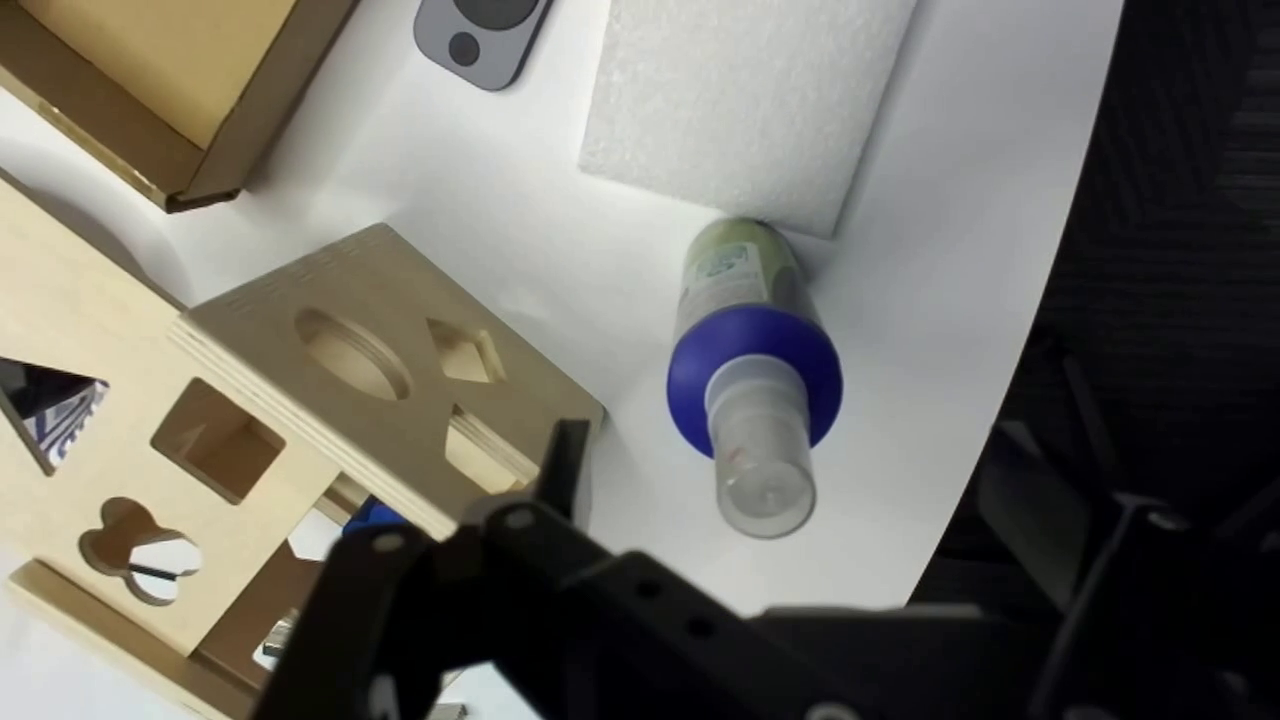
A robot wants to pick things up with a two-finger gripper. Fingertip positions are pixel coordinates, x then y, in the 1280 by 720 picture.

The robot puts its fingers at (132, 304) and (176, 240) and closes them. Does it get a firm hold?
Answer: No

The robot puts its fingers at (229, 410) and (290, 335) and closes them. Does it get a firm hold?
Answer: Yes

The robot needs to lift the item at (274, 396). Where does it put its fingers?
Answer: [[258, 429], [320, 356]]

